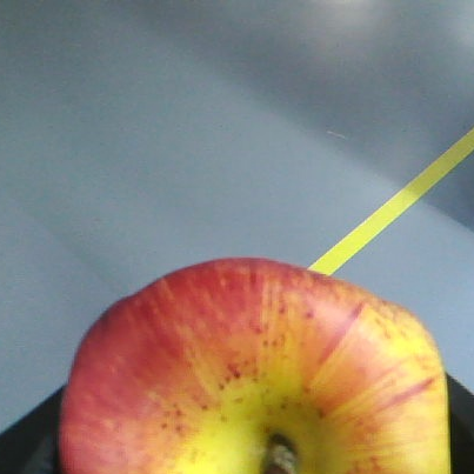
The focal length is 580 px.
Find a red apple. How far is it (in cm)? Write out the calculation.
Location: (252, 412)
Opposite edges: (61, 411), (448, 411)
Size in the image = 448 - 61 = 387 px
Physical size ~ 6.3 cm
Depth = focal length * physical size / size in the image = 580 * 6.3 / 387 = 9.4 cm
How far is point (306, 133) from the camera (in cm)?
178.0
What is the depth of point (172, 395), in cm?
9.4
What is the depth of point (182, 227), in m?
1.557
